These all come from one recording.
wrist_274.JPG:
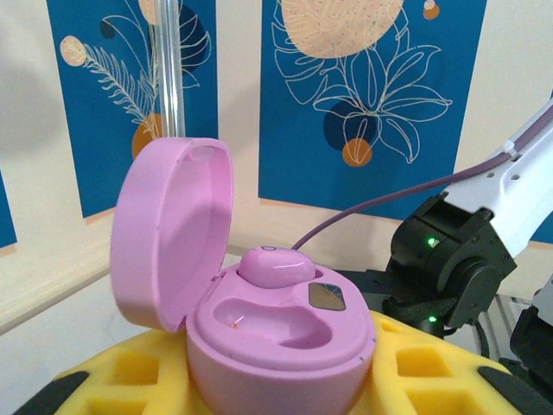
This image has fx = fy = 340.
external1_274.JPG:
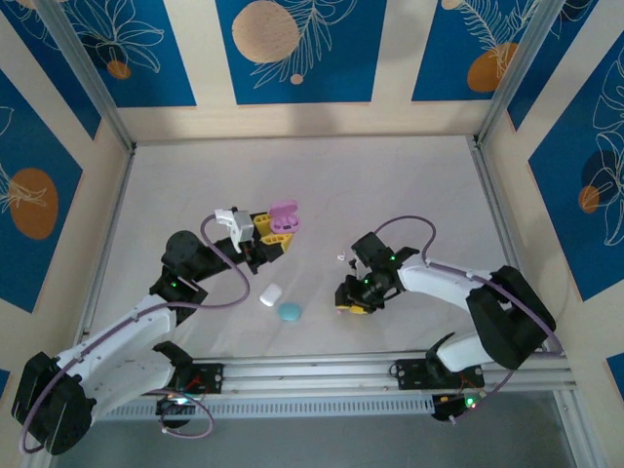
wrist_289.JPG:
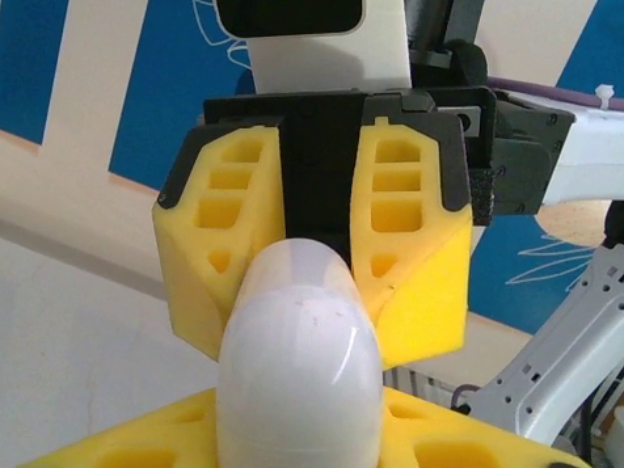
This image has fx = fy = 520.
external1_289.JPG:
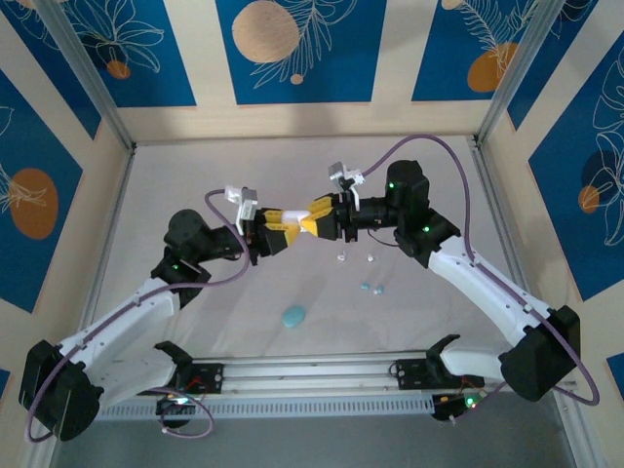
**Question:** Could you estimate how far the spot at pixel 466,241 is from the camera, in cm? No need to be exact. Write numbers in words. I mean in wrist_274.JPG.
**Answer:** twenty-five centimetres

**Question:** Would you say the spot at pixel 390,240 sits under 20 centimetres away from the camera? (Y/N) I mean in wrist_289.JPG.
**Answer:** Y

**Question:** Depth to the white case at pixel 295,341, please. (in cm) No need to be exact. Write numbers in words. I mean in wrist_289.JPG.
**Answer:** six centimetres

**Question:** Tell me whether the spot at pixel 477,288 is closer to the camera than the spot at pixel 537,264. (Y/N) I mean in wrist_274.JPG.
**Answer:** Y

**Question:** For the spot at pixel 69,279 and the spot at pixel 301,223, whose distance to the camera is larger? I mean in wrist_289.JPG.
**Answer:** the spot at pixel 69,279

